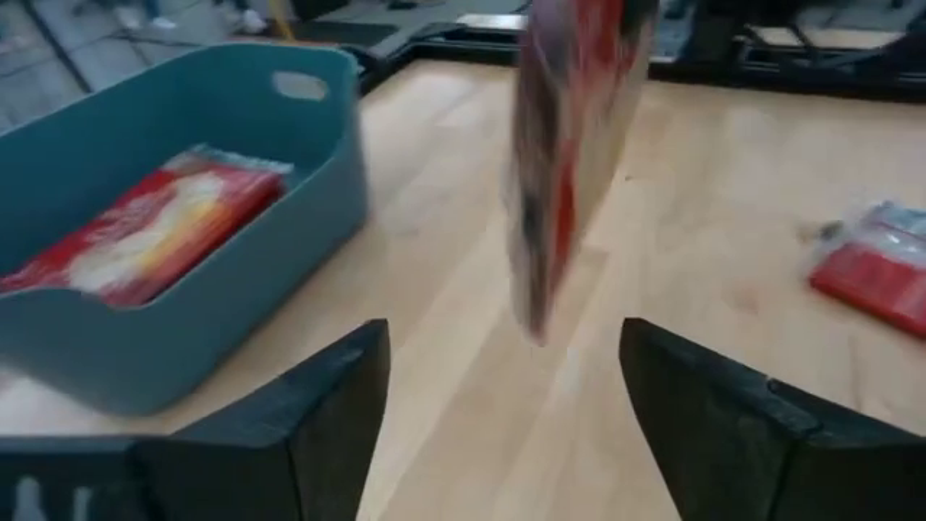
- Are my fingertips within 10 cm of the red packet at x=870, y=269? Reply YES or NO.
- NO.
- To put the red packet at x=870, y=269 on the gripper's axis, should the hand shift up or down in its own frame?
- Down.
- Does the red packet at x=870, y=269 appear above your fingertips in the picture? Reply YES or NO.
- YES.
